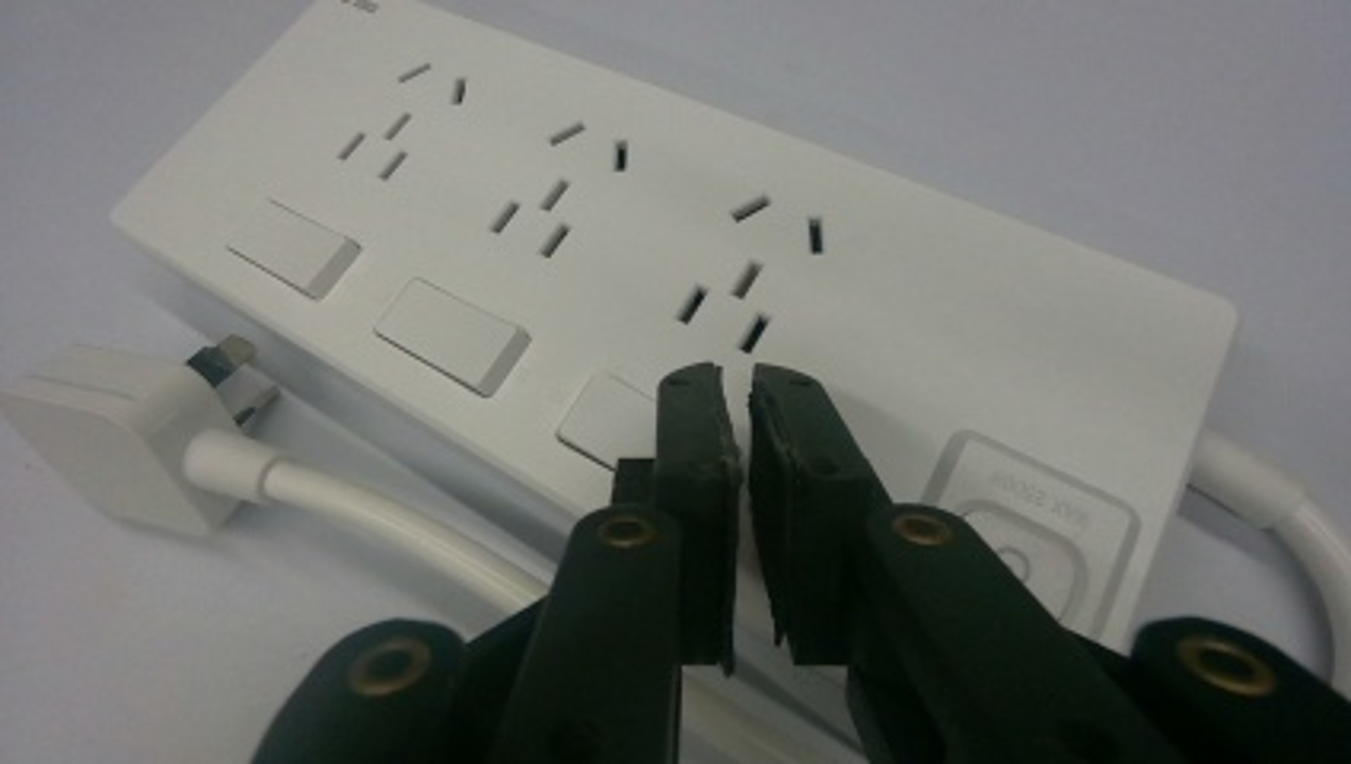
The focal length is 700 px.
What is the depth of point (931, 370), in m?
0.12
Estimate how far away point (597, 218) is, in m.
0.14
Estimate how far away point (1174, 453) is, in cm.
10.5
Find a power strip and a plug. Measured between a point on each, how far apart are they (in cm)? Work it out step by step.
Power strip: at (514, 230), depth ≈ 13.8 cm
Plug: at (109, 409), depth ≈ 12.0 cm
Offset across the image ≈ 7.5 cm
Depth offset = 13.8 − 12.0 = 1.8 cm
Total distance = √(offset across the image² + depth offset²) = √(7.5² + 1.8²) = 7.7 cm
